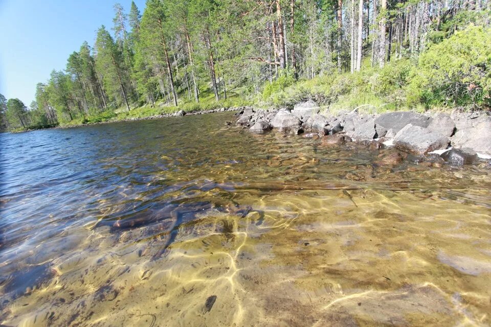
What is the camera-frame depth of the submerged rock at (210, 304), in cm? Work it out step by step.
Edge pixels: (214, 295), (205, 312)
Physical size across the view: about 18.3 cm
Size in the image = sqrt((214 - 205)^2 + (312 - 295)^2) = 19 px
Focal length: about 210 px
Distance from the camera = focal length * physical size / size in the image = 210 * 18.3 / 19 = 202.3 cm
